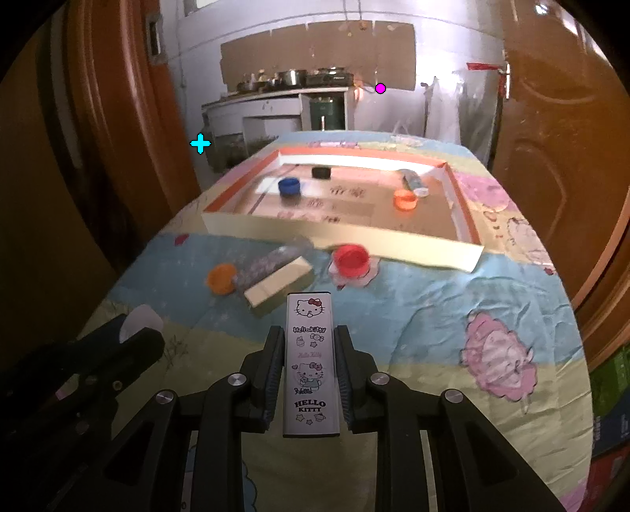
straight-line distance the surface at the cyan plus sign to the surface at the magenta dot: 78.4 inches
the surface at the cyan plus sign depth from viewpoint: 90.6 inches
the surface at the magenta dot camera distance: 60.7 inches
